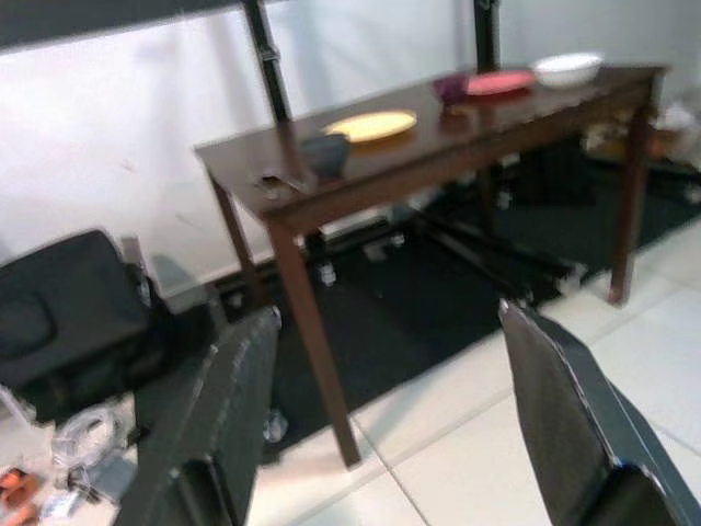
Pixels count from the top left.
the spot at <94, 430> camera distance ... 120.6 cm
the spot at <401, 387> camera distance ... 113.7 cm
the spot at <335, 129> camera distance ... 99.7 cm
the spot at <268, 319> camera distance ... 10.8 cm
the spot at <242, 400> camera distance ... 8.3 cm
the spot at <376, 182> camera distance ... 72.5 cm
